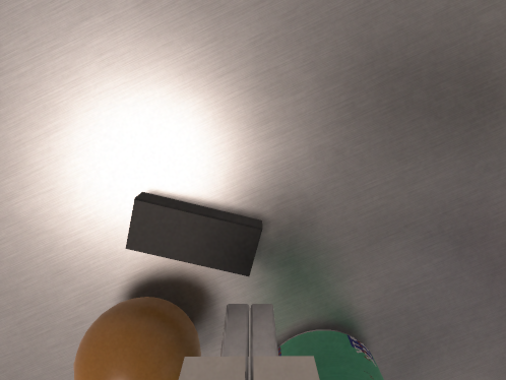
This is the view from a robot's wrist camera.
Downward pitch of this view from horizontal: 76°
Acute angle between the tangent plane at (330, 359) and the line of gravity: 0°
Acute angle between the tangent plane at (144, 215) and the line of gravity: 90°
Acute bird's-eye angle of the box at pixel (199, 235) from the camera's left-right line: 14°
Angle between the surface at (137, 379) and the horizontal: 25°
